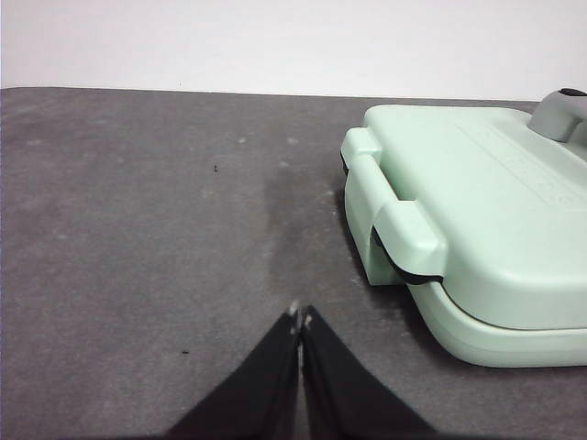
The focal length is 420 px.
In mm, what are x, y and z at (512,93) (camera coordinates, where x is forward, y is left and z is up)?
(744, -376, 227)

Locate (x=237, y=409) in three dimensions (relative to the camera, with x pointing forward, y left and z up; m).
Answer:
(0.073, 0.011, -0.033)

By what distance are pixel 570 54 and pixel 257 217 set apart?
66.8 centimetres

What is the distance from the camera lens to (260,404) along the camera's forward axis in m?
0.074

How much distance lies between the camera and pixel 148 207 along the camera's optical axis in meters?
0.381

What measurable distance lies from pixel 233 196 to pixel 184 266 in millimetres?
110

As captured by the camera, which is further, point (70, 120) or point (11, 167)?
point (70, 120)

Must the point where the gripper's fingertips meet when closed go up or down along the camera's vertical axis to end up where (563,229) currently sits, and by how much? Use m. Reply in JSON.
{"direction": "up", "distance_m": 0.025}

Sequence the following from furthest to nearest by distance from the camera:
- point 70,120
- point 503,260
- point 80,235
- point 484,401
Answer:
point 70,120 > point 80,235 > point 484,401 > point 503,260

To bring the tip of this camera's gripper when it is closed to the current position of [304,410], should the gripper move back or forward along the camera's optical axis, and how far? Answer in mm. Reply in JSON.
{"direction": "forward", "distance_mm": 103}

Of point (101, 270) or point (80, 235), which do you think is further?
point (80, 235)

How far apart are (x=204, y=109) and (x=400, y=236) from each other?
1.494ft

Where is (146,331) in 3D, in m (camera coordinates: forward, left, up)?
(0.263, 0.097, -0.070)

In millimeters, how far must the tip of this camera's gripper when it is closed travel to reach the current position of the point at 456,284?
128

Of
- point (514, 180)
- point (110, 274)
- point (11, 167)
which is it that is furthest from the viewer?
point (11, 167)

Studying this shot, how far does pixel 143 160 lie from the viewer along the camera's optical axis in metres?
0.457

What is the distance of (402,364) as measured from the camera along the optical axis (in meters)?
0.254

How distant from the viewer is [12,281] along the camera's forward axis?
291 millimetres

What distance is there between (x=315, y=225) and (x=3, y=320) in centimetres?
23.6

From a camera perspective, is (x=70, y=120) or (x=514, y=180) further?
(x=70, y=120)

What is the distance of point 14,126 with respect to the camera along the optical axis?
1.687 ft

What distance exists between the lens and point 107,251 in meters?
0.324

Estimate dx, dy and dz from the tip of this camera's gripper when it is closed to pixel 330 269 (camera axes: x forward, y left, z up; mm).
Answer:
(201, -23, -9)

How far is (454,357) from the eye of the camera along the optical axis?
0.858 ft

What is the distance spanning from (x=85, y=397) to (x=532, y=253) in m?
0.246

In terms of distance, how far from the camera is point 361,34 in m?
0.658

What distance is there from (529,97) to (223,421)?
2.769 feet
